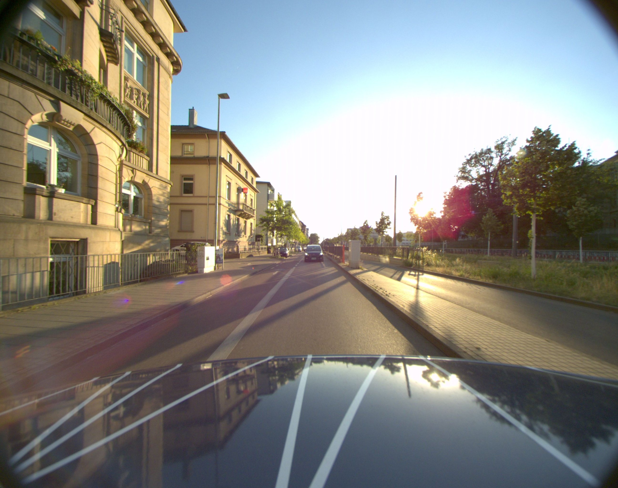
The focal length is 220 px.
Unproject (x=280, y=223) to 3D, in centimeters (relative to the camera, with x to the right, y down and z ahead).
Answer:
(-345, -270, 2519)

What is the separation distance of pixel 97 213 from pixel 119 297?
315 cm

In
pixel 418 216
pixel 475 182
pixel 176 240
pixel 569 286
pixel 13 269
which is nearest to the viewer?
pixel 13 269

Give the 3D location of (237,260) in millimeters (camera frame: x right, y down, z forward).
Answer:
(-6759, 1294, 20055)

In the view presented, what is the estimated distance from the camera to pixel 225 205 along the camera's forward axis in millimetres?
23073

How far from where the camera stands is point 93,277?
22.6ft

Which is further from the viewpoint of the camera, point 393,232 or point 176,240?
point 393,232

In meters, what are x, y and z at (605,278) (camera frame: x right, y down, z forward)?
(11.98, 1.29, 8.80)

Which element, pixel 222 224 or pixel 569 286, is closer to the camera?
pixel 569 286

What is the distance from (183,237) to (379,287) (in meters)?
21.0

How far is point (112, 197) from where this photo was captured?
8074 mm

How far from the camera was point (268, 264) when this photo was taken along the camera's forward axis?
17.9 m

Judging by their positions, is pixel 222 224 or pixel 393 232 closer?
pixel 222 224

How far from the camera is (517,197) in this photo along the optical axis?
9338 millimetres

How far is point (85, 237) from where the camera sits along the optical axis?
674 cm

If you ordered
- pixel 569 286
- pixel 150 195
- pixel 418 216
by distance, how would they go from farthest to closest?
pixel 418 216 > pixel 150 195 > pixel 569 286

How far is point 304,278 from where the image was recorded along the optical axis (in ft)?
35.3

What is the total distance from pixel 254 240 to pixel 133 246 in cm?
2234

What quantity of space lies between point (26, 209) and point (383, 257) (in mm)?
23167

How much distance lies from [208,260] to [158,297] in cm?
481

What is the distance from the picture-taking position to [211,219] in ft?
71.6

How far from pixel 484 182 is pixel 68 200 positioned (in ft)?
210

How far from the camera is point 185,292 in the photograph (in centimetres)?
726
